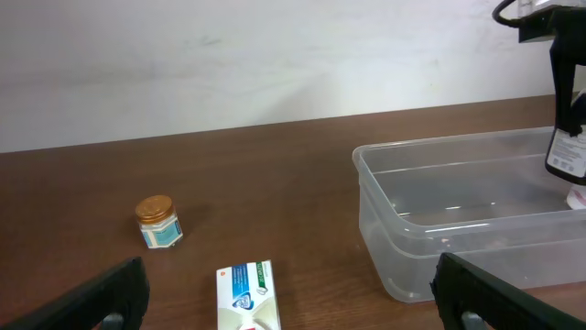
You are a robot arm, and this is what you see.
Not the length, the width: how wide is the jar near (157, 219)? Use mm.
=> 40
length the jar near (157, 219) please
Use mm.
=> 59
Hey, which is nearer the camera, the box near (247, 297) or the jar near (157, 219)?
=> box
